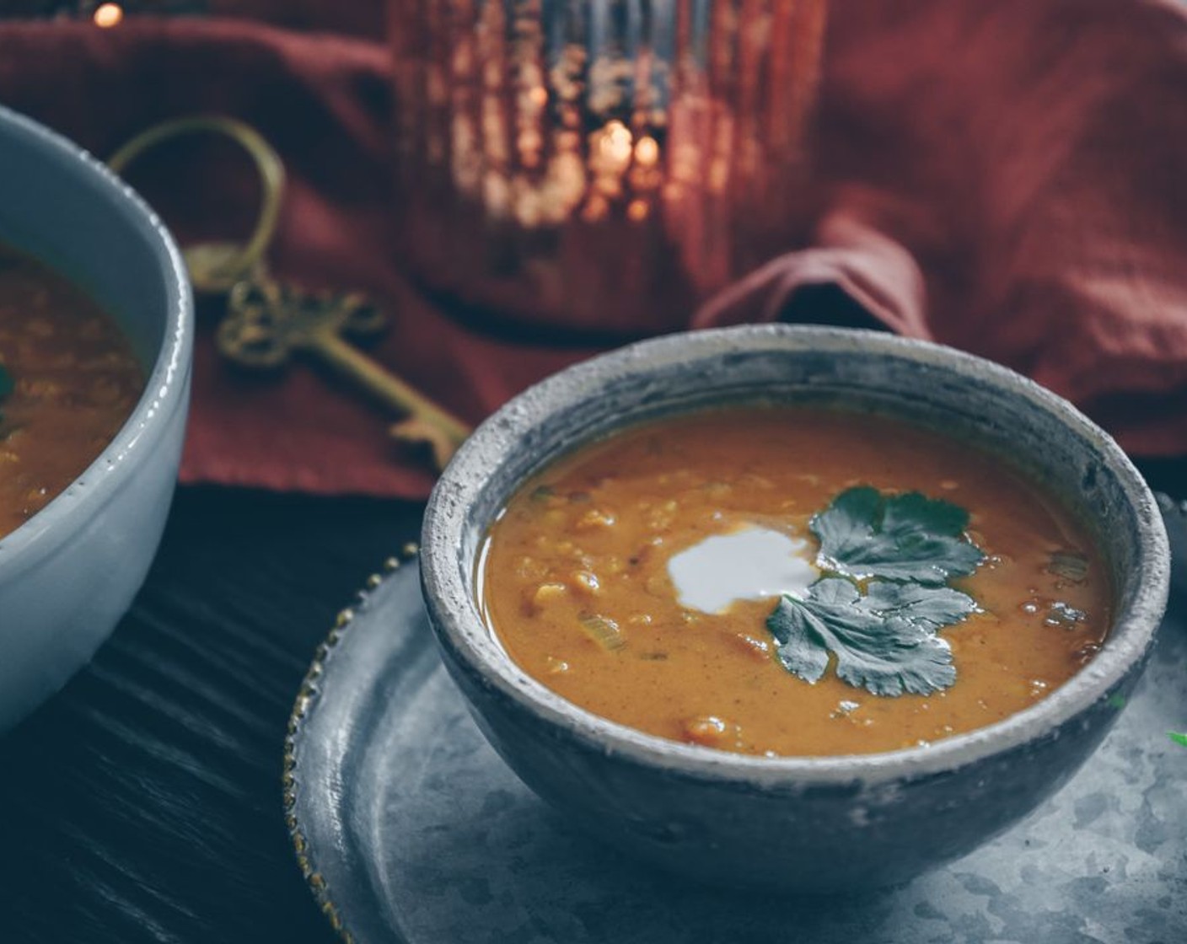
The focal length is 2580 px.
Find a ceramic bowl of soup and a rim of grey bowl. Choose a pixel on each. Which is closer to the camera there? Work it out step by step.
Ceramic bowl of soup: at (796, 598), depth ≈ 47.8 cm
Rim of grey bowl: at (729, 764), depth ≈ 42.3 cm
Compare the depths: 42.3 < 47.8
Answer: rim of grey bowl
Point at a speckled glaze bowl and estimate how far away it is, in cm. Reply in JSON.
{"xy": [796, 795], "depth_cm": 42.3}
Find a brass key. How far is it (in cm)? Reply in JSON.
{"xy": [290, 308], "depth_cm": 64.7}
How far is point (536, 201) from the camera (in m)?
0.643
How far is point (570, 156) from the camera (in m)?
0.635
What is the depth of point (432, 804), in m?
0.495
